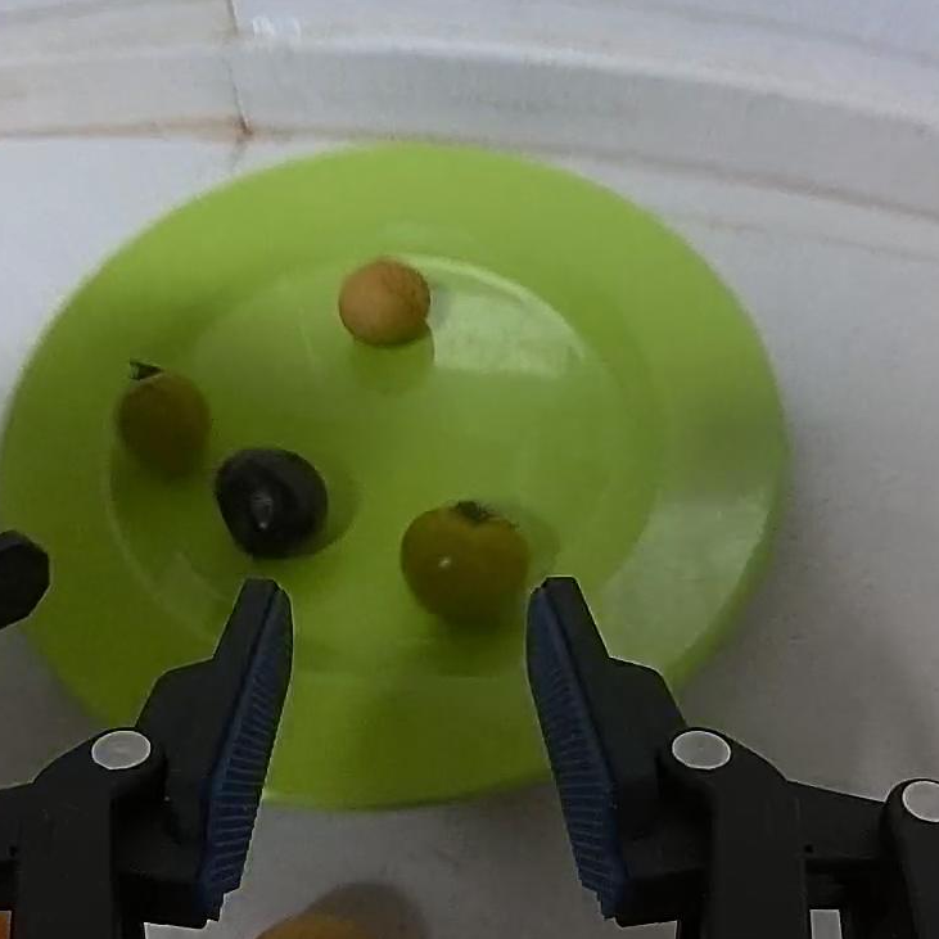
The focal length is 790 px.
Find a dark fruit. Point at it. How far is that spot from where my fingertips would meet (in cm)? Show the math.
Where the fingertips would meet: at (414, 603), depth ≈ 12.9 cm
Dark fruit: at (271, 501), depth ≈ 18.5 cm
Forward = object depth − fingertip depth = 18.5 − 12.9 = 5.6 cm
Right of the fingertips ≈ -3.3 cm
Down from the fingertips ≈ -0.9 cm
Straight-line distance = √(forward² + right² + down²) = √(5.6² + (-3.3)² + (-0.9)²) = 6.6 cm
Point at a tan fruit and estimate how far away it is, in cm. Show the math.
Pixel: (384, 299)
Edges: (338, 302), (432, 302)
Size in the image = 432 − 338 = 94 px
Physical size ≈ 2.8 cm
Depth = focal length × physical size ÷ size in the image = 790 × 2.8 ÷ 94 = 23.5 cm
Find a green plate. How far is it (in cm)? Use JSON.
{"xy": [691, 405], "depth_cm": 20.6}
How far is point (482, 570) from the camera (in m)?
0.17
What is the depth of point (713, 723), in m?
0.17
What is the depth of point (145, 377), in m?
0.23
